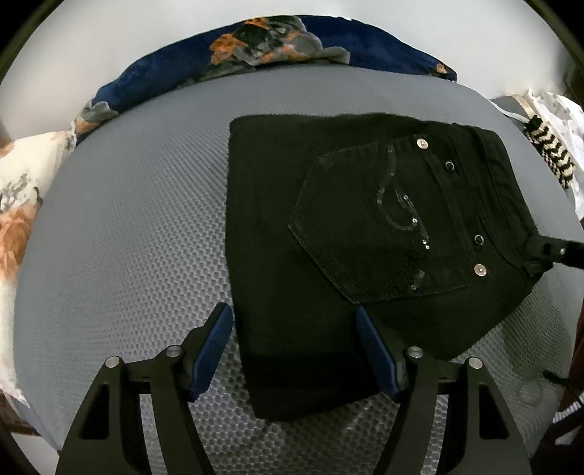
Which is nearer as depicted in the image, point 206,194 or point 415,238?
point 415,238

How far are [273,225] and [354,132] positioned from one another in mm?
101

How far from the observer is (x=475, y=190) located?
0.444 ft

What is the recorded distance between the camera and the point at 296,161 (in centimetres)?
15.6

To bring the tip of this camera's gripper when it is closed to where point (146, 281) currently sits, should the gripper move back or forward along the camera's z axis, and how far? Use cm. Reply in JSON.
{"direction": "forward", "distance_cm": 2.8}

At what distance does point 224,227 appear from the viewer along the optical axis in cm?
17.8

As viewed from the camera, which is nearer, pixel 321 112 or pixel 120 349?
pixel 120 349

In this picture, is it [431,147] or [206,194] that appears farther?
[206,194]

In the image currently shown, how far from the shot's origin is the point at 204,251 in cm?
16.8

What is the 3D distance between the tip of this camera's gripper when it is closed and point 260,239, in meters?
0.045

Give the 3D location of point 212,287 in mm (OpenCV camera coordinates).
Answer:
(-57, 29, 154)

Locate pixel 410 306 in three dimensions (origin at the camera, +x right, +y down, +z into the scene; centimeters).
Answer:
(7.0, 3.5, 11.7)

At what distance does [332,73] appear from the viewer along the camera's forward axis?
0.335 m

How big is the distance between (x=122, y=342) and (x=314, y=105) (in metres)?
0.345

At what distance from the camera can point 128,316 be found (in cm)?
14.4

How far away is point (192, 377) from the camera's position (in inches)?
2.45

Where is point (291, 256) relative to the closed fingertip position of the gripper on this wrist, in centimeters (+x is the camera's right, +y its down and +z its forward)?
(0.0, -2.9, 0.5)

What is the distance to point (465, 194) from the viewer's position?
13.7 cm

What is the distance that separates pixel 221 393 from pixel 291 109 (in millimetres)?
316

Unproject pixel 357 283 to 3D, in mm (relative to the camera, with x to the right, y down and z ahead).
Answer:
(38, 21, 125)

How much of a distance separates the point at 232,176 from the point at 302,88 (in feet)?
0.816

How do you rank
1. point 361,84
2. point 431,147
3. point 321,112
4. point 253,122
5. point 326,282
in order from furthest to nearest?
point 361,84, point 321,112, point 253,122, point 431,147, point 326,282

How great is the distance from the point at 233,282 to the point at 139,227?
0.425 ft

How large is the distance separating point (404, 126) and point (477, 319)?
0.529 ft

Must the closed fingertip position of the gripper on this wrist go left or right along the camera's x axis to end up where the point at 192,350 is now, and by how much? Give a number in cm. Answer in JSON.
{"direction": "left", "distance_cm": 3.7}

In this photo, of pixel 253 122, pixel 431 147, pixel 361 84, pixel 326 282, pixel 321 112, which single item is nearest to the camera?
pixel 326 282

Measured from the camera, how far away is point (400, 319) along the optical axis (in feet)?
0.377
